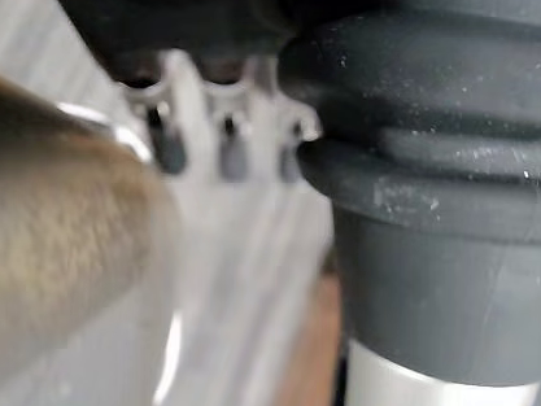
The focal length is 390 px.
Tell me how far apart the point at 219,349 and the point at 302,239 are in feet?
0.865

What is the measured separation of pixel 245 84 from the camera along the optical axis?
129 mm

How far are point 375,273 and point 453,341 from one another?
0.051 ft

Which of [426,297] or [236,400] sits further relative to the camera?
[236,400]

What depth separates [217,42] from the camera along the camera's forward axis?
85 mm

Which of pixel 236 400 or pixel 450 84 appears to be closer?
pixel 450 84

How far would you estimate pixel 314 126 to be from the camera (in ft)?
0.429

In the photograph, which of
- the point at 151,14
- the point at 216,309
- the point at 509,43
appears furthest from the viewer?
the point at 216,309

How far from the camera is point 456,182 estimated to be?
0.058 metres

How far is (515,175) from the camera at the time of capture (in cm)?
5.8

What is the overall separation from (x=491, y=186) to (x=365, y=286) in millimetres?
23

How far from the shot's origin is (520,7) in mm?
52

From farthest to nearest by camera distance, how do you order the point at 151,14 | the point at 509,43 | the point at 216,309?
the point at 216,309 → the point at 151,14 → the point at 509,43

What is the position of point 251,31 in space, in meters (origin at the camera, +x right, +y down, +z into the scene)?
(-0.004, -0.032, 0.080)

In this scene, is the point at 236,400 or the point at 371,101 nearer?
the point at 371,101

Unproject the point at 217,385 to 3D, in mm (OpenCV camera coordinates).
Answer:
(-92, 320, 648)

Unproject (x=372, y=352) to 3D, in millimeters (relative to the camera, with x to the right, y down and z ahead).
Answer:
(18, 26, 67)

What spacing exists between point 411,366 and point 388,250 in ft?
0.066

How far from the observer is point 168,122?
0.157 metres

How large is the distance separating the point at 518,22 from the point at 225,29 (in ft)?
0.158

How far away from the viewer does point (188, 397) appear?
61.8cm

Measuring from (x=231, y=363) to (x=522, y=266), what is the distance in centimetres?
67.5

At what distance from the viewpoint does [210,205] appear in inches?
26.32
